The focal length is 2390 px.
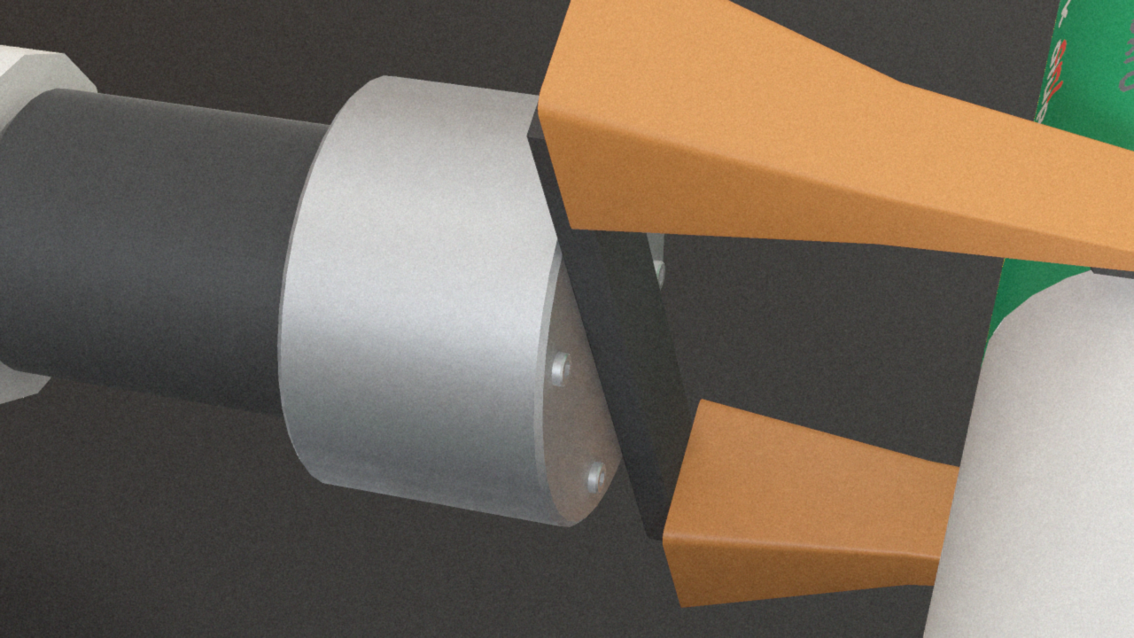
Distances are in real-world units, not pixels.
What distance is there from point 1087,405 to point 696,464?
0.108 metres

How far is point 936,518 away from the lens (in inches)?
15.37

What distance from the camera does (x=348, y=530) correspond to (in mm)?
471

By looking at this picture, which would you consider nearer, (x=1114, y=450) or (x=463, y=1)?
(x=1114, y=450)

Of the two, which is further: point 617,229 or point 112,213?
point 112,213

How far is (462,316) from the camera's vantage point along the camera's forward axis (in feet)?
1.108

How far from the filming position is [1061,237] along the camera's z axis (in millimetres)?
298

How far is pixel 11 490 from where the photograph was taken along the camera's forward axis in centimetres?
48.0

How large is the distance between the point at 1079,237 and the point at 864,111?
1.24 inches

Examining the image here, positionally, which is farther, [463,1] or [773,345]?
[463,1]

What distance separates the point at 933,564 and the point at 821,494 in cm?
2.2

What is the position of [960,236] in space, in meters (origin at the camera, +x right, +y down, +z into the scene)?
(0.050, -0.010, 0.303)

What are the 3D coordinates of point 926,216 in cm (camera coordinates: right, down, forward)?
(4.5, -1.3, 30.1)

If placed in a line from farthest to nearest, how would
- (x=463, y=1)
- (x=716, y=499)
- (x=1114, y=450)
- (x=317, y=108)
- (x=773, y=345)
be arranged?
(x=463, y=1), (x=317, y=108), (x=773, y=345), (x=716, y=499), (x=1114, y=450)

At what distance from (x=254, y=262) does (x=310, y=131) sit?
0.026 metres

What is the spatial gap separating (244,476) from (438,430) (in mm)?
148

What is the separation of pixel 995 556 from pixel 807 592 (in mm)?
103

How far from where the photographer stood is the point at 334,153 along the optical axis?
1.146 ft

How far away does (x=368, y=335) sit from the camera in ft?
1.123

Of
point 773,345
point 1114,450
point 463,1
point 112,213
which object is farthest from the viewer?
point 463,1

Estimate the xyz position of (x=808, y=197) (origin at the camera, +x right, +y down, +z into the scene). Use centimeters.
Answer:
(3.0, -1.5, 30.2)

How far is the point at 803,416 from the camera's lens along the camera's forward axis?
503 millimetres

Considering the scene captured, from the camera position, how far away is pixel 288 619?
0.450m
